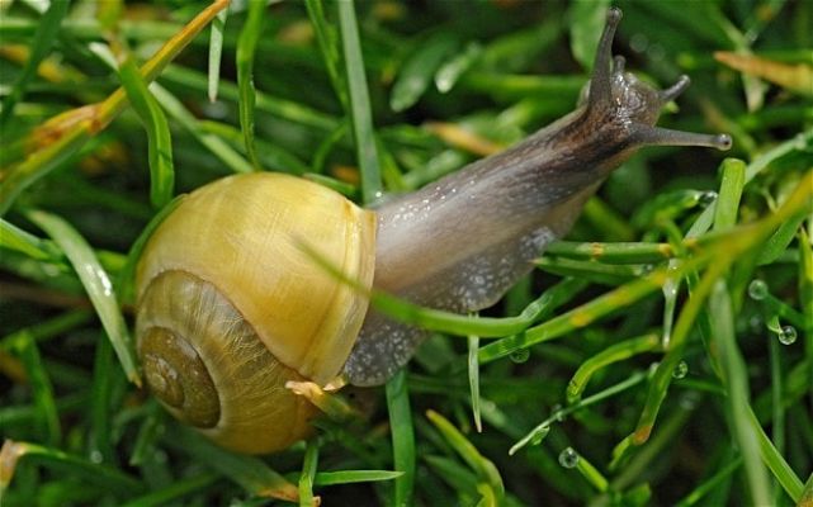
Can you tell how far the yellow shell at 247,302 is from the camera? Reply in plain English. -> I'd estimate 11.7 cm.
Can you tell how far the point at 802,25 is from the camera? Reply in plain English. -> I'd estimate 14.3 cm.
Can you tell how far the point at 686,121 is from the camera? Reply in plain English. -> I'd estimate 14.2 cm.
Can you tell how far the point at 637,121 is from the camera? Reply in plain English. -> I'd estimate 12.3 cm.
